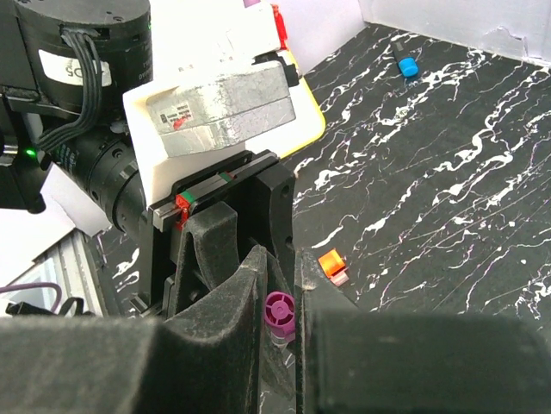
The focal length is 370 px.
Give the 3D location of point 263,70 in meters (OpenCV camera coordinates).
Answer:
(-0.004, -0.048, 0.133)

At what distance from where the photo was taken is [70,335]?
3.4 centimetres

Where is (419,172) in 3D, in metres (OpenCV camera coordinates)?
(0.198, -0.048, 0.500)

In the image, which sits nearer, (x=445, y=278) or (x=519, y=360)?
(x=519, y=360)

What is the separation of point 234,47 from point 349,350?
59.7 centimetres

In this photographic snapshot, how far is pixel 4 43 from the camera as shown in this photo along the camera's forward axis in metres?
0.172

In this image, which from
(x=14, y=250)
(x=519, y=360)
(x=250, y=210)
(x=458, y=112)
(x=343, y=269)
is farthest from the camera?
(x=14, y=250)

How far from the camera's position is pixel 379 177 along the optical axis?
523mm

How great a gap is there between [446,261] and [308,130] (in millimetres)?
288

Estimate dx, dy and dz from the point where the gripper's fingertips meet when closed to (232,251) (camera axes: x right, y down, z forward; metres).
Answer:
(-0.022, 0.001, 0.024)

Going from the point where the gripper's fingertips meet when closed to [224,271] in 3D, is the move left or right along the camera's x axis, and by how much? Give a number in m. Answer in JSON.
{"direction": "left", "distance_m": 0.026}

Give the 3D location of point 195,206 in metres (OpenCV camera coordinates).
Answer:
(-0.033, 0.000, 0.160)

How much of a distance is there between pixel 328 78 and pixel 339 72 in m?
0.024

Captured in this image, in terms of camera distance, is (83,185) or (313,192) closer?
(83,185)

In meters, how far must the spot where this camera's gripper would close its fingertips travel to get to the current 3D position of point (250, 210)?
0.050

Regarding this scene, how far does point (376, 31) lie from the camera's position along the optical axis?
75.8 centimetres

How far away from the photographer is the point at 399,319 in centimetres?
3.3

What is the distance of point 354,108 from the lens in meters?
0.636

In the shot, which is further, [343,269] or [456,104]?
[456,104]

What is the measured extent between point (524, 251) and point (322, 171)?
0.295 m

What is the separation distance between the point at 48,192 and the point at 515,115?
29.76 inches

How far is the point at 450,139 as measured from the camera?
0.512m

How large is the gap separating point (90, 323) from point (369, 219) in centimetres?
47.3

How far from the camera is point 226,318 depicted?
7.8 centimetres

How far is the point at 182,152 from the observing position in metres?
0.140

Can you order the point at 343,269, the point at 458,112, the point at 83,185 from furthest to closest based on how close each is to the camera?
the point at 458,112 > the point at 343,269 > the point at 83,185

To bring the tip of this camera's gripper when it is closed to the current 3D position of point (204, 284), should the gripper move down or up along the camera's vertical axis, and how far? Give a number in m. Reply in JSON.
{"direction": "down", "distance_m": 0.020}
